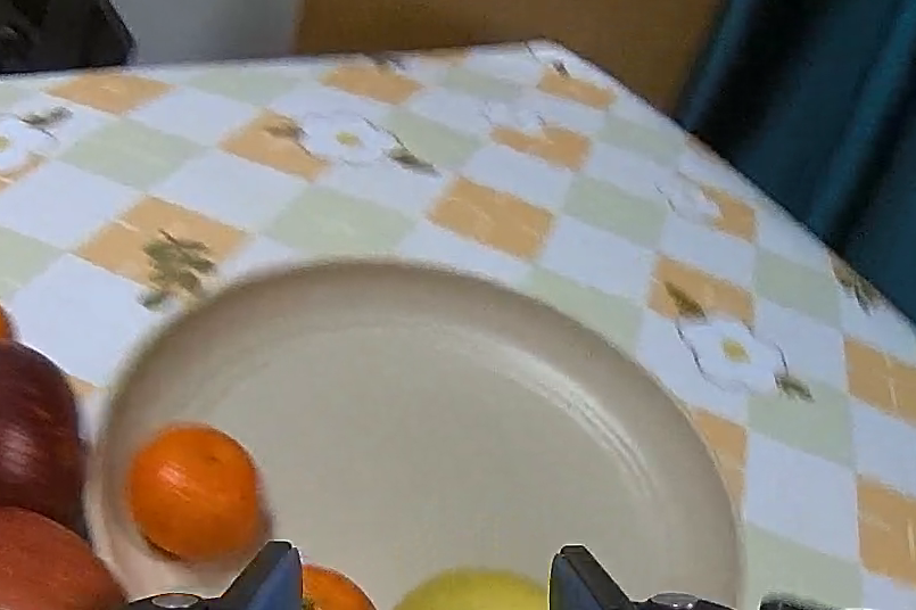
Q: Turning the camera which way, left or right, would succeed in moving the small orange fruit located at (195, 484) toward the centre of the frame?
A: left
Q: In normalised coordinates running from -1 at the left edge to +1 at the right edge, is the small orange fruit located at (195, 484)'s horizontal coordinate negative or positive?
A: negative
